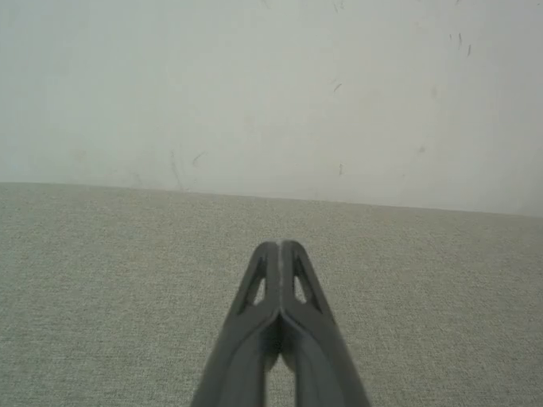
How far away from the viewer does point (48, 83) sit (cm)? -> 55.9
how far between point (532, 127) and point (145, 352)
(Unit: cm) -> 63.4
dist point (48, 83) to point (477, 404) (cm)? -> 62.3
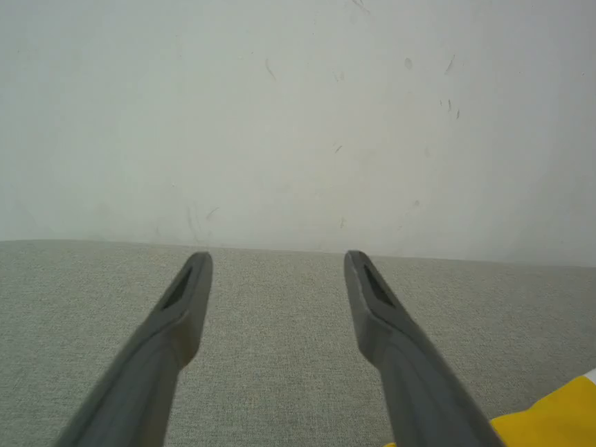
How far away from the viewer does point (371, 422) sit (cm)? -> 23.0
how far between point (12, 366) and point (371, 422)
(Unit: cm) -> 26.4
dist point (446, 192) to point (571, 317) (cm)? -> 27.2
